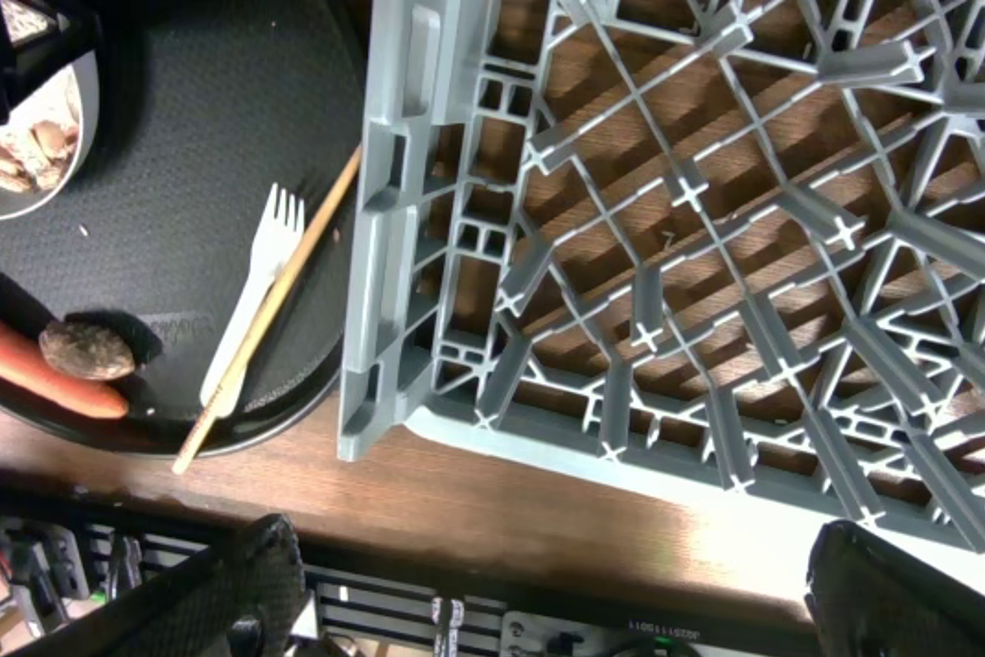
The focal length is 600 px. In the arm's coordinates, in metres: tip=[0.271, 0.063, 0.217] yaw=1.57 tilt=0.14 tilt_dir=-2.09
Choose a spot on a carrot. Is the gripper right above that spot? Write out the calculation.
Carrot: at (6, 356)
Where the gripper would land: (612, 245)
Gap right in the image ≈ -0.356 m
Gap up in the image ≈ -0.072 m
Image right, in the arm's axes = (cos(yaw), sin(yaw)) = (cos(1.57), sin(1.57)) = (0.001, 1.000)
Image up, in the arm's axes = (-sin(yaw), cos(yaw)) = (-1.000, 0.001)
Move = gap right · image right + gap up · image up = -0.356 · (0.001, 1.000) + (-0.072) · (-1.000, 0.001) = (0.072, -0.356) m
New position = tip + move = (0.271, 0.063) + (0.072, -0.356) = (0.343, -0.293) m
Length of the move = √(0.072² + (-0.356)²) = 0.363 m
Lined up (within 0.02 m)? 0.363 ≥ 0.02, so no
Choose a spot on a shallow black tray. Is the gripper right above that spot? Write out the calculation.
Shallow black tray: at (232, 74)
Where the gripper would land: (612, 245)
Gap right in the image ≈ -0.192 m
Gap up in the image ≈ 0.082 m
Image right, in the arm's axes = (cos(yaw), sin(yaw)) = (cos(1.57), sin(1.57)) = (0.001, 1.000)
Image up, in the arm's axes = (-sin(yaw), cos(yaw)) = (-1.000, 0.001)
Move = gap right · image right + gap up · image up = -0.192 · (0.001, 1.000) + 0.082 · (-1.000, 0.001) = (-0.082, -0.192) m
New position = tip + move = (0.271, 0.063) + (-0.082, -0.192) = (0.189, -0.129) m
Length of the move = √((-0.082)² + (-0.192)²) = 0.209 m
Lined up (within 0.02 m)? 0.209 ≥ 0.02, so no
